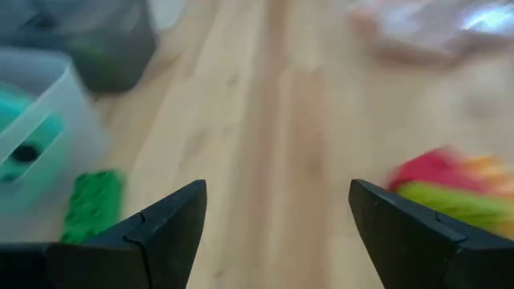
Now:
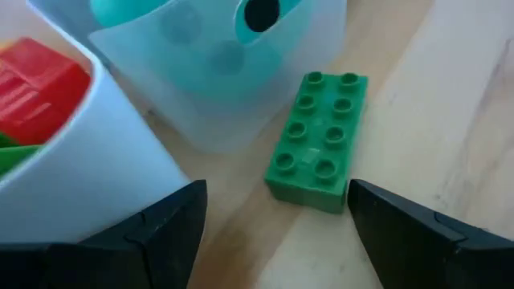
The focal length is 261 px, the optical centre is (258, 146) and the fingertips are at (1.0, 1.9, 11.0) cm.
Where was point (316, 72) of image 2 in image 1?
[83, 174]
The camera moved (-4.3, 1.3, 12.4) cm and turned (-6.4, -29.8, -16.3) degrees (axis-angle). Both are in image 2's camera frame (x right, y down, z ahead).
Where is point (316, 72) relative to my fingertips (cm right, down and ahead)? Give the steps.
Same point in image 1: (83, 174)
Lens distortion: small
Without the rotation = (83, 174) rotated by (6.4, 29.8, 16.3) degrees = (241, 118)
Disparity in x = 241 - 316 = -75 px
Pixels from centre = 241 - 258 = -17 px
Depth = (focal length × move right - pixels from centre × move ahead) / disparity = (261 × (-4.3) - (-17) × 12.4) / (-75) = (-1122.3 - (-210.8)) / (-75) = -911.5 / (-75) = 12.2 cm
Right of the camera = (x - centre x) × depth / focal length = (316 - 258) × 12.2 / 261 = 2.7 cm
Down from the camera = (y - centre y) × depth / focal length = (72 - 146) × 12.2 / 261 = -3.5 cm
Offset = (right, down, depth) - fingertips = (2.7, -3.5, 12.2) - (1.0, 1.9, 11.0) = (1.7, -5.4, 1.2) cm
Between the fingers? no
